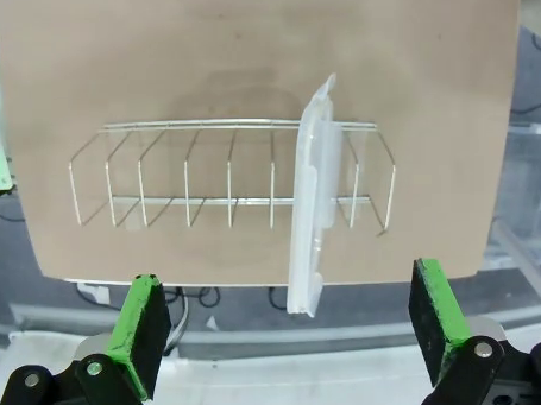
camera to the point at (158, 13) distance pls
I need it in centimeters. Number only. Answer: 40.1
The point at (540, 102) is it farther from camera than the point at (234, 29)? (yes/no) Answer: yes
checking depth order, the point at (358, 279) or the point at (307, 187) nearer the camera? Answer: point at (307, 187)
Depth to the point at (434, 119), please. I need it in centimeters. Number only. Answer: 44.2
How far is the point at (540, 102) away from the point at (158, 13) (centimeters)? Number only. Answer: 137.0
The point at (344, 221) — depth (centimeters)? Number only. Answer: 49.6
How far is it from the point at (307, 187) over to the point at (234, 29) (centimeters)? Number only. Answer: 20.2
